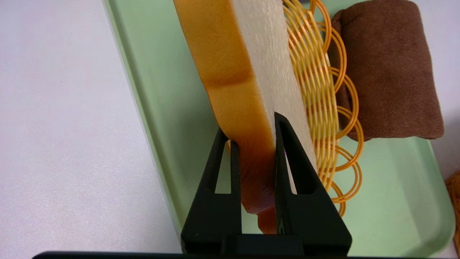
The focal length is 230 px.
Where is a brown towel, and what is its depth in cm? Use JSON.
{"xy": [379, 27], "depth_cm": 19.3}
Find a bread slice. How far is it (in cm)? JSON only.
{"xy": [235, 32], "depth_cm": 7.7}
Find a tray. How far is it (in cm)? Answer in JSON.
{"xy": [400, 220], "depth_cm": 24.0}
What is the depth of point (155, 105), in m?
0.190
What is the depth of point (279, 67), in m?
0.135
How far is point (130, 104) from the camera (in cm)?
18.6
